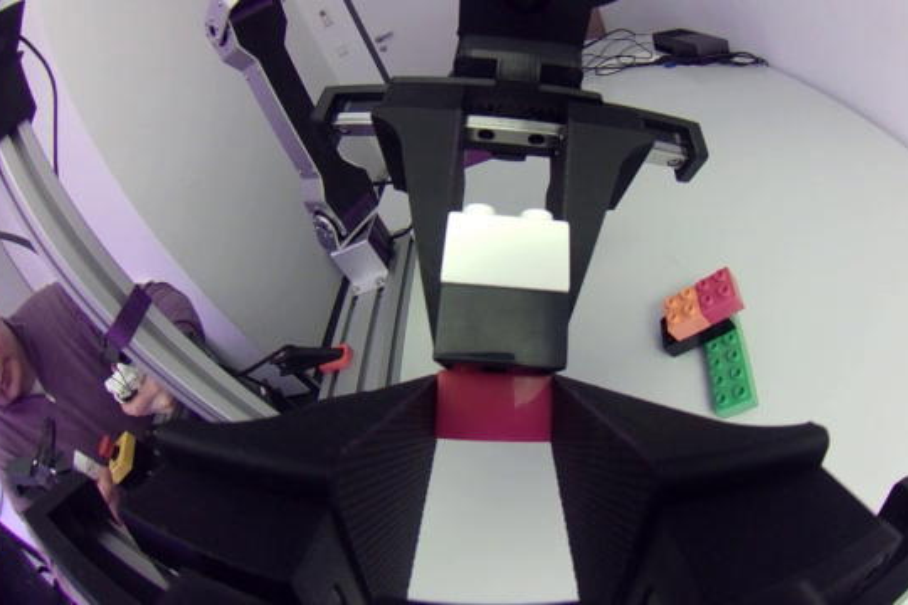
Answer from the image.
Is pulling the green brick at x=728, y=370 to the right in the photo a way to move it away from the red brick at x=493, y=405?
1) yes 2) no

1) yes

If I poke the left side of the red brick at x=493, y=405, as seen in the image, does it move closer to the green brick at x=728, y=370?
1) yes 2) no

1) yes

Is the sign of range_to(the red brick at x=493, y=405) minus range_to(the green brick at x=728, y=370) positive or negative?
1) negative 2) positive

1) negative

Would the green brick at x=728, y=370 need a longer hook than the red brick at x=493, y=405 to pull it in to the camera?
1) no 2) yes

2) yes

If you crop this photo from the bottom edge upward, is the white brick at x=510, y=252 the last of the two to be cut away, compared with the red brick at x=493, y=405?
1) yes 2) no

1) yes

